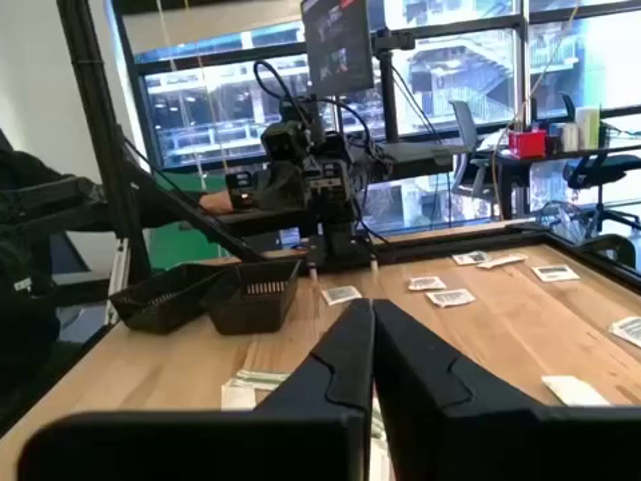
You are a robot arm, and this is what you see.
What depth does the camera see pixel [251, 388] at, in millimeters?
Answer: Around 455 mm.
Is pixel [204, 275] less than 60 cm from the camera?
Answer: no
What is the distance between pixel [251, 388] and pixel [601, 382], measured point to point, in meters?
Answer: About 0.337 m.
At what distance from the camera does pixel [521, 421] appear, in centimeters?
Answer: About 3.7 cm.
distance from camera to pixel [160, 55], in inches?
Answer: I'd say 125.3 in.
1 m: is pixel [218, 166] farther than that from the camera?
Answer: yes
